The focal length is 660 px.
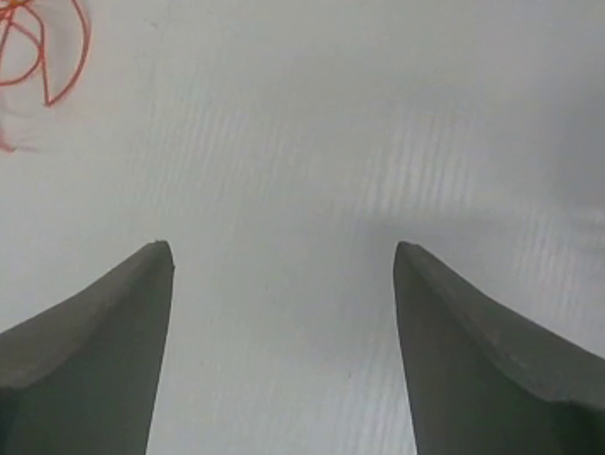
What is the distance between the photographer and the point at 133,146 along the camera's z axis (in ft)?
1.087

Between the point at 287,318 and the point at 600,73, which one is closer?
the point at 600,73

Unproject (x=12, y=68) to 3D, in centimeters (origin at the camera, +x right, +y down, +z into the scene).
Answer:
(-15.7, -8.7, 35.0)

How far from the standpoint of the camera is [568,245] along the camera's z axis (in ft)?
0.918

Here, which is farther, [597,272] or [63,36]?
[63,36]

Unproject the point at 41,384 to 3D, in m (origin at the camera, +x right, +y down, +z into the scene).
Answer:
(-0.029, 0.018, 0.075)

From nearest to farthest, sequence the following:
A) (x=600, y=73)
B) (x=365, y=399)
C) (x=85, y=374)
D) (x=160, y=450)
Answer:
(x=85, y=374) → (x=600, y=73) → (x=365, y=399) → (x=160, y=450)

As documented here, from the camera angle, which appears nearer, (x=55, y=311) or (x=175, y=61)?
(x=55, y=311)

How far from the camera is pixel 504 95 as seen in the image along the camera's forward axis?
0.932ft

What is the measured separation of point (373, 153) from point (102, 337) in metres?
0.217

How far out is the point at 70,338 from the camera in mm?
91

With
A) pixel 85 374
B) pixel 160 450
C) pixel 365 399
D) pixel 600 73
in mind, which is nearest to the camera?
pixel 85 374

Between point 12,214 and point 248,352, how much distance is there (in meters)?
0.150

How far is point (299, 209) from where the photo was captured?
12.19 inches

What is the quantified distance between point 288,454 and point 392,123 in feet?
0.529

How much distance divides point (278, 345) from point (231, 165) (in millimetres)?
88

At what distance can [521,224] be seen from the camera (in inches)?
11.20

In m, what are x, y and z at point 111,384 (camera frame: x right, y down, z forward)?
(-0.029, 0.024, 0.103)

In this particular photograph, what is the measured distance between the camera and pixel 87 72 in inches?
13.27

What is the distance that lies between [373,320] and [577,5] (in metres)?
0.161

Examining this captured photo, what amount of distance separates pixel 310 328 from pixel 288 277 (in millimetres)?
26

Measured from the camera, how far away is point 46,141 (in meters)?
0.345

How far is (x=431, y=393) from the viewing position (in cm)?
11.5
